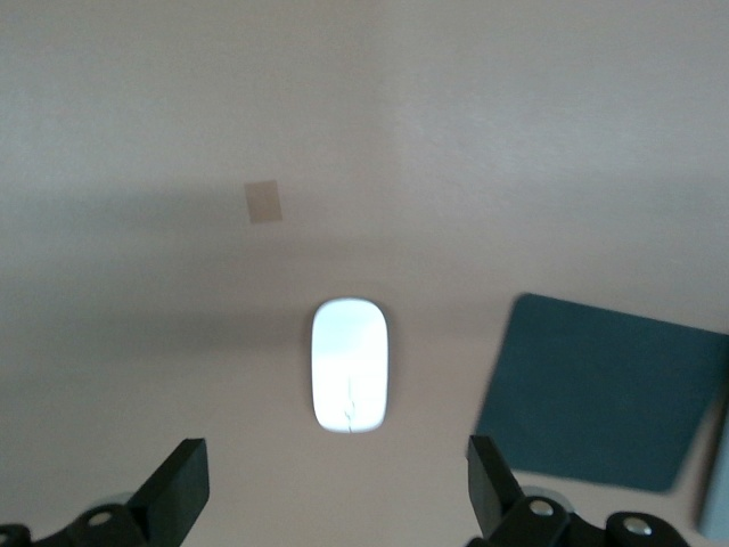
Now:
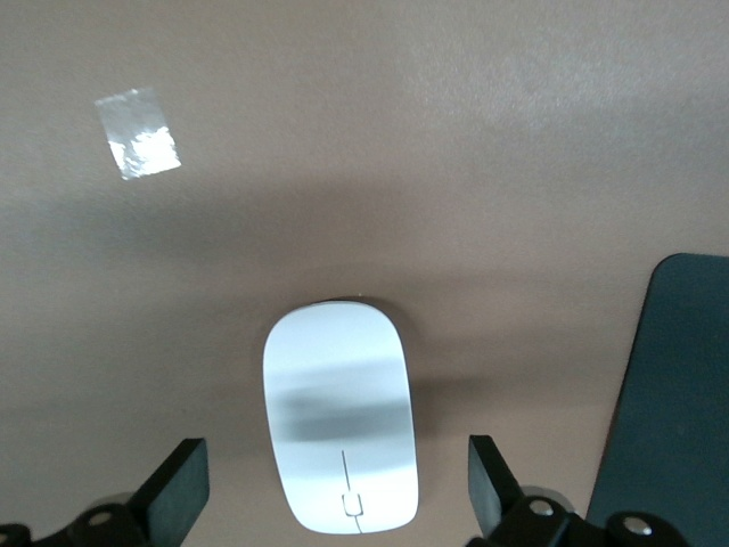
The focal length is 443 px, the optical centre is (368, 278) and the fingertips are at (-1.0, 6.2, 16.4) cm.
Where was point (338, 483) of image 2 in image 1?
[343, 395]
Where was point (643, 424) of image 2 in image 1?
[507, 379]
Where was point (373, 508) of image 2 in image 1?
[360, 414]
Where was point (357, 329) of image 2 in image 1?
[362, 314]
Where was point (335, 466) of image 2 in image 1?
[343, 386]
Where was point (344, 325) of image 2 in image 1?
[356, 312]
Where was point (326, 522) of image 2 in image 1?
[332, 420]
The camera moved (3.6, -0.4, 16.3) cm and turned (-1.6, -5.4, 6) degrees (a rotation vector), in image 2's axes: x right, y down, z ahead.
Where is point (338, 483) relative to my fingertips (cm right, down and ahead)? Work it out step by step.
Same point in image 1: (343, 395)
Lens distortion: small
With the camera's turn undone = (343, 395) rotated by (1.6, 5.4, -6) degrees = (396, 382)
Parallax in y = 382 - 483 = -101 px
Pixels from centre = 382 - 278 = 104 px
Depth = (focal length * move down - pixels from centre * move ahead) / parallax = (443 * (-0.4) - 104 * 16.3) / (-101) = (-177.2 - 1695.2) / (-101) = -1872.4 / (-101) = 18.5 cm
Right of the camera = (x - centre x) * depth / focal length = (338 - 368) * 18.5 / 443 = -1.3 cm
Down from the camera = (y - centre y) * depth / focal length = (483 - 278) * 18.5 / 443 = 8.6 cm
Offset = (right, down, depth) - fingertips = (-1.3, 8.6, 18.5) - (-1.0, 6.2, 16.4) = (-0.3, 2.4, 2.1) cm
Between the fingers? no
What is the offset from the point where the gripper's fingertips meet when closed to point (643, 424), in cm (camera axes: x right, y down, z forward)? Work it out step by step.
Same point in image 1: (507, 379)
Lens distortion: small
With the camera's turn undone = (507, 379) rotated by (1.6, 5.4, -6) degrees = (563, 352)
Parallax in x = 563 - 643 = -80 px
Pixels from centre = 563 - 368 = 195 px
Depth = (focal length * move right - pixels from centre * move ahead) / parallax = (443 * 3.6 - 195 * 16.3) / (-80) = (1594.8 - 3178.5) / (-80) = -1583.7 / (-80) = 19.8 cm
Right of the camera: about 12.4 cm
Down from the camera: about 6.6 cm
Offset = (right, down, depth) - fingertips = (12.4, 6.6, 19.8) - (-1.0, 6.2, 16.4) = (13.4, 0.4, 3.4) cm
Between the fingers? no
